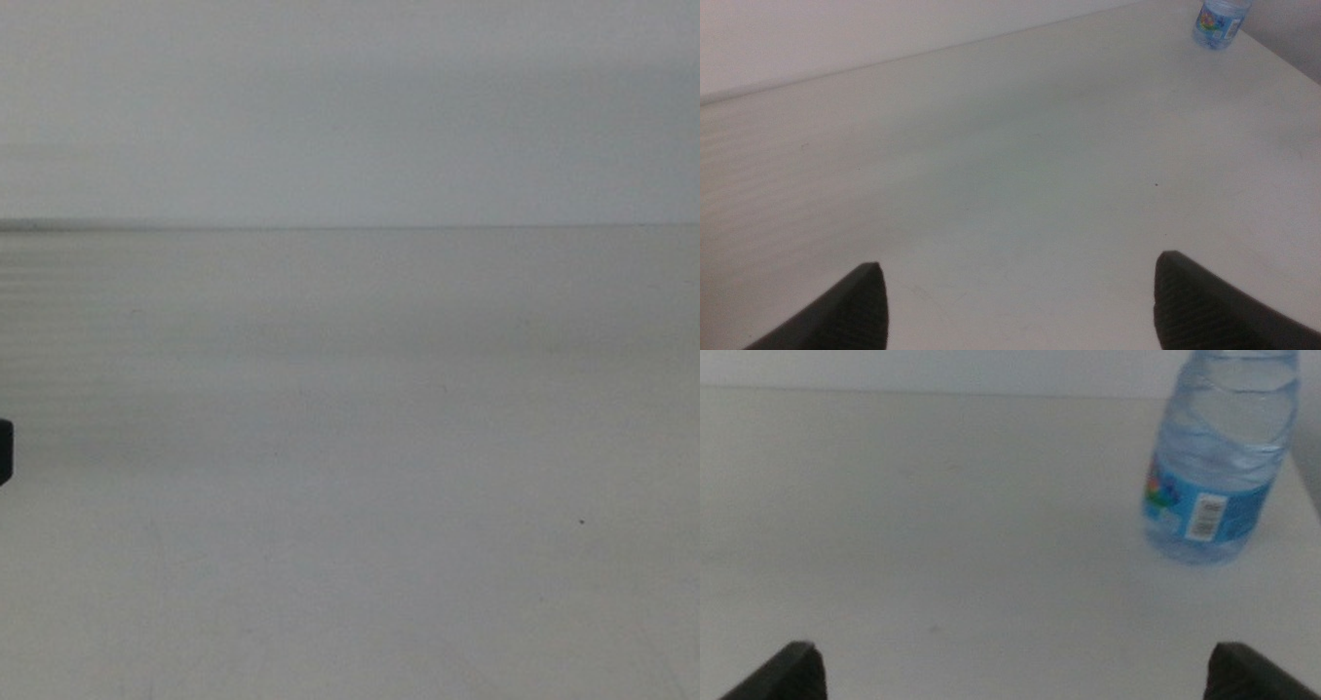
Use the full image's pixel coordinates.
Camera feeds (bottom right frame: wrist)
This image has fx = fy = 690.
So how far is the spot at (1101,668) from the spot at (782,685), in millimeters? Number only.
272

If I'm looking through this camera, how far away is the spot at (1299,451), in millimeters? Number only.
567

Of the two, the spot at (782,685) and the spot at (719,490), which one is farther back?
spot at (719,490)

Of the two, the spot at (1101,668) and the spot at (874,507), which one is farther back?
spot at (874,507)

Is the spot at (940,665) out past 820 millimeters from the camera? Reply YES or NO.
NO

camera to the spot at (1136,619) distance pls
Answer in millimeters. Number only.
377

For the log: distance between the spot at (1136,619) and the spot at (940,665), in millimeters? Number only.
108

